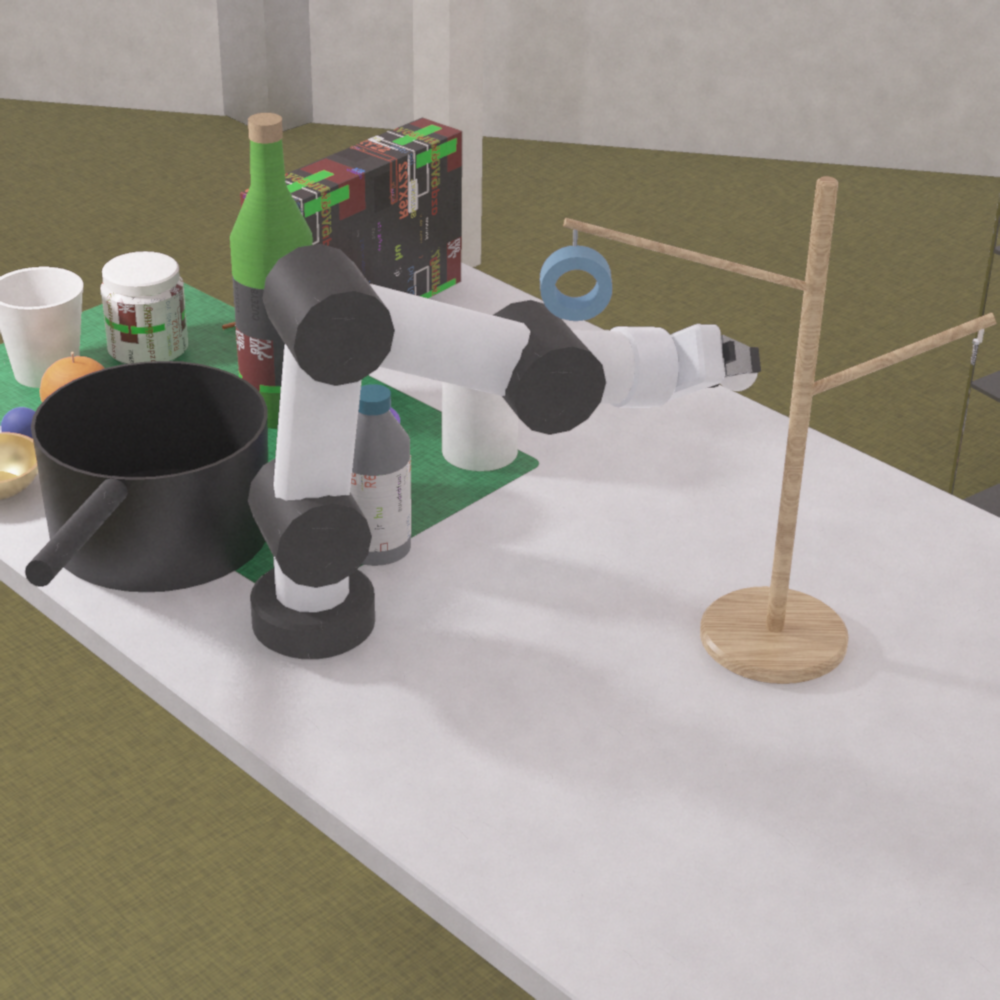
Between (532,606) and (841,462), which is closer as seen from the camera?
(532,606)

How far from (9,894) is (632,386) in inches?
56.05

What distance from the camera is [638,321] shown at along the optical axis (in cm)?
398.0

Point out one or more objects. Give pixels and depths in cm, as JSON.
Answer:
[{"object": "bottle", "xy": [382, 476], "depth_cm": 160.7}]

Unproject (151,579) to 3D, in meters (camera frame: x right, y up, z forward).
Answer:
(-0.294, -0.067, 1.609)

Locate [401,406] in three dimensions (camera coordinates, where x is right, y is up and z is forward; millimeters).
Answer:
(-97, 92, 1887)

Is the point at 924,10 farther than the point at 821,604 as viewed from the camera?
Yes

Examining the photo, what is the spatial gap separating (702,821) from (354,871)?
1.294 m

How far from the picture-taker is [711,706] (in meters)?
1.502

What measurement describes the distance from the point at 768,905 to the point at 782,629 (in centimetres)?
30.2

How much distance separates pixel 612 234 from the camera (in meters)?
1.371

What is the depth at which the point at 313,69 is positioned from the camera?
478.9 cm

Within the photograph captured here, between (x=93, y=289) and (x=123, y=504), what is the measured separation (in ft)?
8.513

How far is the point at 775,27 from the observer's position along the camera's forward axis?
14.904 feet

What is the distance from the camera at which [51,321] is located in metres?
1.858

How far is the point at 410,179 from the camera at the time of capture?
1.984 metres

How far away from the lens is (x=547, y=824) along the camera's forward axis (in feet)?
4.546

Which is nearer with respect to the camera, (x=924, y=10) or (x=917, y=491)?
(x=917, y=491)
